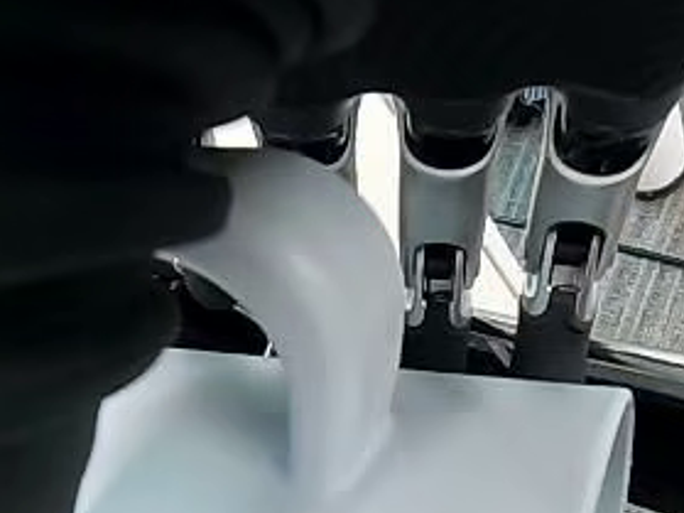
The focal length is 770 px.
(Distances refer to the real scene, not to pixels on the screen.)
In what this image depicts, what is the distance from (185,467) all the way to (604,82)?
68mm

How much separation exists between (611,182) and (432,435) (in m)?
0.056

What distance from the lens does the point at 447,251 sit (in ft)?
0.510

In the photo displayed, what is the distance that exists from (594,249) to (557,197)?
0.014 m

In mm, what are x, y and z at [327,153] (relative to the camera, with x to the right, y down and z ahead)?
(-3, -17, 140)

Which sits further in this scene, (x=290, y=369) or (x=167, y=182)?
(x=290, y=369)

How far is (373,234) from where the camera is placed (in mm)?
89

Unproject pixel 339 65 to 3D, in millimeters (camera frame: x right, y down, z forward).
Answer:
(0, -18, 79)

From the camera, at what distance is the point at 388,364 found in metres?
0.095

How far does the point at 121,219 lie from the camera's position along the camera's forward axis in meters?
0.056

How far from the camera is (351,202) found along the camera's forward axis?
86mm

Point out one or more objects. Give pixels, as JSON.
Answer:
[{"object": "handle", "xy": [319, 312]}]

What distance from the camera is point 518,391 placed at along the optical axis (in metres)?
0.107

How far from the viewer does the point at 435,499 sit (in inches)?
3.58

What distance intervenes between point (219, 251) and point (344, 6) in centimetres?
2.4

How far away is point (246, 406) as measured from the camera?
0.106 m
